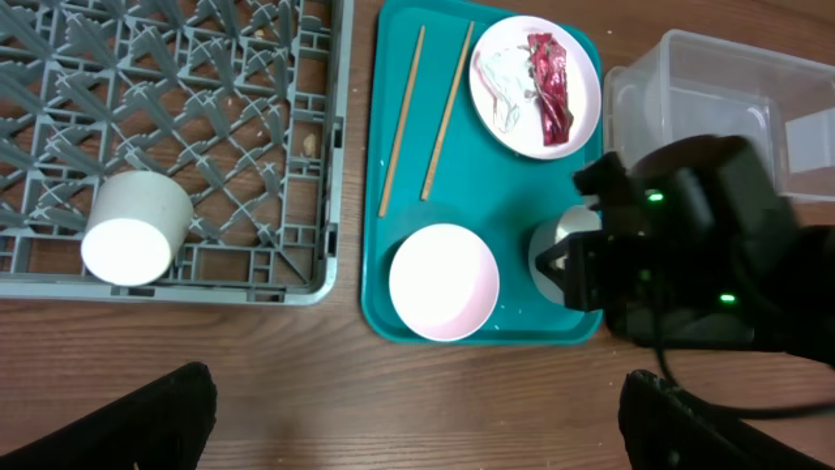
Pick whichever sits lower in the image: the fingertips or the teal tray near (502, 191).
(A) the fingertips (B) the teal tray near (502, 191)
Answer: A
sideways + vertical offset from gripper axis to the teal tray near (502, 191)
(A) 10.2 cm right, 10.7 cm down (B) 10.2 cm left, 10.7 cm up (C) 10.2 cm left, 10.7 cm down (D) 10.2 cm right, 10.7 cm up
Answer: A
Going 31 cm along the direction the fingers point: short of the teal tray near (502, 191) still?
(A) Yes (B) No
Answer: A
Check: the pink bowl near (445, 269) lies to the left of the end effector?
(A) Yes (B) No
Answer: B
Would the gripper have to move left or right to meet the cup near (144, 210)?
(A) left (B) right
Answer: A
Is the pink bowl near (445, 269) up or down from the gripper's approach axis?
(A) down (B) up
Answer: A
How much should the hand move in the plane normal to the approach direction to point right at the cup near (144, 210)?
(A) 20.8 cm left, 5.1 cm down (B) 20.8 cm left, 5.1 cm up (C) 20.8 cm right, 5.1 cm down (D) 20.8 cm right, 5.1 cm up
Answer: A
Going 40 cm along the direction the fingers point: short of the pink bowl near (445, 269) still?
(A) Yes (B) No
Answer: B
